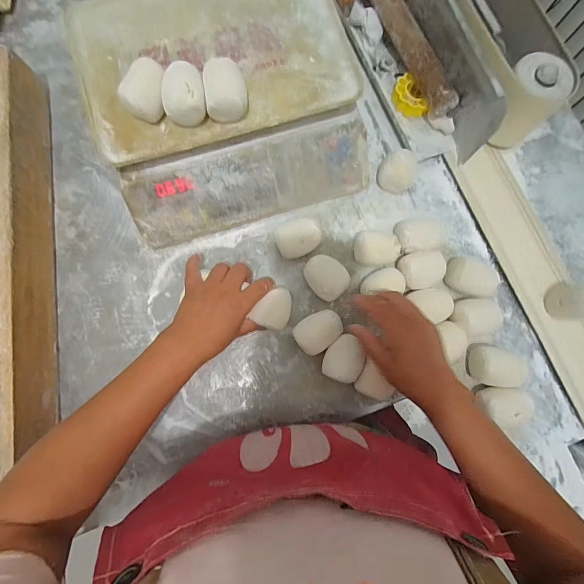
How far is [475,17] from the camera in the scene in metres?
0.423

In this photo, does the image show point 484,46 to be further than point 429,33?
No

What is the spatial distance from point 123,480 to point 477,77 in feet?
2.303

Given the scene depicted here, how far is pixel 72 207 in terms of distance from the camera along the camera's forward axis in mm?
479

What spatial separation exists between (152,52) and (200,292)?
314 mm

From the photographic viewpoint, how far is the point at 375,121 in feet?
1.683

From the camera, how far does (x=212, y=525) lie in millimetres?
227

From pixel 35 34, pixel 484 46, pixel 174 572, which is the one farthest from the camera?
pixel 35 34

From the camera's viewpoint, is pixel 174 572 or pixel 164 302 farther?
pixel 164 302

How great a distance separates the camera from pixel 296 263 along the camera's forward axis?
1.528ft

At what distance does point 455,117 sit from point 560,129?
0.205 metres

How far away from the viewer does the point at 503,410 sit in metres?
0.403

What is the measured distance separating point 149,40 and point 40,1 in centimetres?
30.2

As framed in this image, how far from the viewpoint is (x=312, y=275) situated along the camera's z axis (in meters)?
0.429

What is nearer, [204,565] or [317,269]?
[204,565]

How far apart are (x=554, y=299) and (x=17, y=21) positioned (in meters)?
0.930

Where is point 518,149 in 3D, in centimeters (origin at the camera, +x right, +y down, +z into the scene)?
(35.8, -22.7, 51.2)

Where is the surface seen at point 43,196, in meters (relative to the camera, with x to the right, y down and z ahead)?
(-0.352, -0.136, 0.459)

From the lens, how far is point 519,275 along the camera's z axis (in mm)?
468

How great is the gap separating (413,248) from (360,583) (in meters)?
0.367

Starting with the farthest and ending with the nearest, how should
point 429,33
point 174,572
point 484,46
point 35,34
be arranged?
1. point 35,34
2. point 429,33
3. point 484,46
4. point 174,572

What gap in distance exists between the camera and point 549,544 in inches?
11.31

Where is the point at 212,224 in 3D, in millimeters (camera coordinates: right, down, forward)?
(-112, -96, 457)
